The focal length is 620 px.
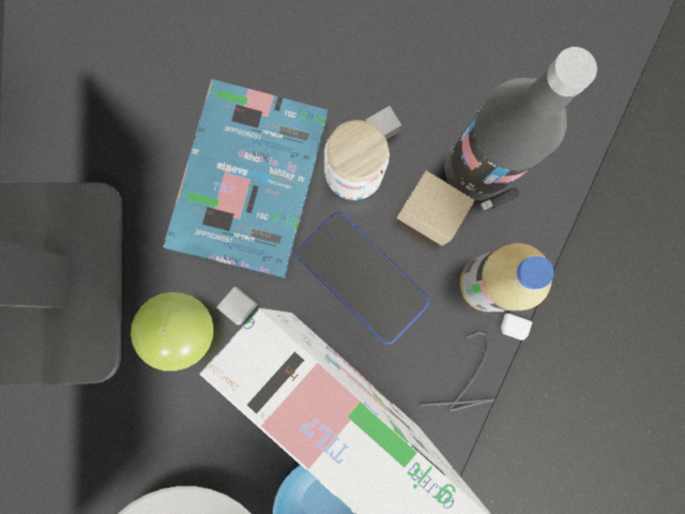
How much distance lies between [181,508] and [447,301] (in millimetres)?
365

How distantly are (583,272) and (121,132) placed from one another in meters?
1.000

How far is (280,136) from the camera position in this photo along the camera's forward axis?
27.86 inches

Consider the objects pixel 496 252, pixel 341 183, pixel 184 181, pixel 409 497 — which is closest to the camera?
pixel 409 497

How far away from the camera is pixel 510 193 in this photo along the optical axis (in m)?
0.718

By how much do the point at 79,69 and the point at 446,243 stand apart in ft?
1.526

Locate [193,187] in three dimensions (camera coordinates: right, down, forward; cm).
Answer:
(-16.4, -7.6, 70.0)

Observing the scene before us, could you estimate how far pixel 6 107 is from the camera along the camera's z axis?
72.6 centimetres

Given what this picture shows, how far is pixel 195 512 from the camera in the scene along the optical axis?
0.678m

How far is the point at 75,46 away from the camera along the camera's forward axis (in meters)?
0.735

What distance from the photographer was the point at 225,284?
712 millimetres

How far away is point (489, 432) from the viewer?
50.93 inches

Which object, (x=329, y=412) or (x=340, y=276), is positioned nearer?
(x=329, y=412)

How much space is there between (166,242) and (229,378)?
0.352 meters

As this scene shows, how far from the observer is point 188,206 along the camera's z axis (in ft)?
2.289

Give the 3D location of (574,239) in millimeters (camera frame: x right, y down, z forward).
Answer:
(508, -39, 1338)

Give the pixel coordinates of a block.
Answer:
(385, 122)

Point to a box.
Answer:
(335, 421)

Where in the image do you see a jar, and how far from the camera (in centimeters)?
(355,159), 62.6 centimeters
